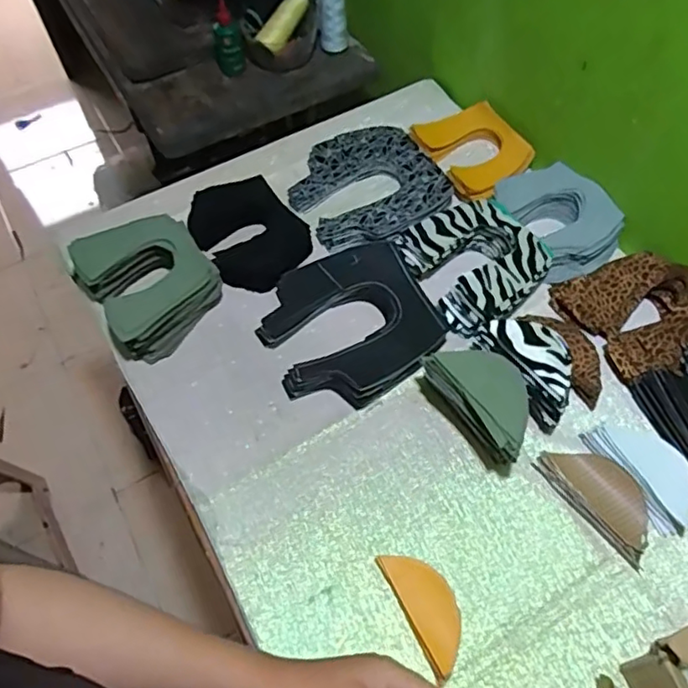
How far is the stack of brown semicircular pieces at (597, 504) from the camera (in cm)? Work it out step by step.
Edge pixels: (541, 453), (642, 553)
Real size ≈ 13.9 cm
Size in pixels = √((642 - 541)² + (553 - 453)²) = 142 px
Focal length ≈ 590 px
Depth = focal length · real size / size in pixels = 590 · 13.9 / 142 = 57.8 cm
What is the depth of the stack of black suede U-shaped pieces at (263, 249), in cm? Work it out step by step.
Edge pixels: (197, 191), (278, 282)
Real size ≈ 15.5 cm
Size in pixels = √((278 - 197)² + (282 - 191)²) = 122 px
Depth = focal length · real size / size in pixels = 590 · 15.5 / 122 = 75.0 cm
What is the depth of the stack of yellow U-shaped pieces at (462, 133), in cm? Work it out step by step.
Edge pixels: (428, 122), (489, 196)
Real size ≈ 13.4 cm
Size in pixels = √((489 - 428)² + (196 - 122)²) = 96 px
Depth = focal length · real size / size in pixels = 590 · 13.4 / 96 = 82.4 cm
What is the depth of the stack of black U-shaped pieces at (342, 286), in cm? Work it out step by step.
Edge pixels: (283, 387), (425, 293)
Real size ≈ 19.5 cm
Size in pixels = √((425 - 283)² + (387 - 293)²) = 170 px
Depth = focal length · real size / size in pixels = 590 · 19.5 / 170 = 67.7 cm
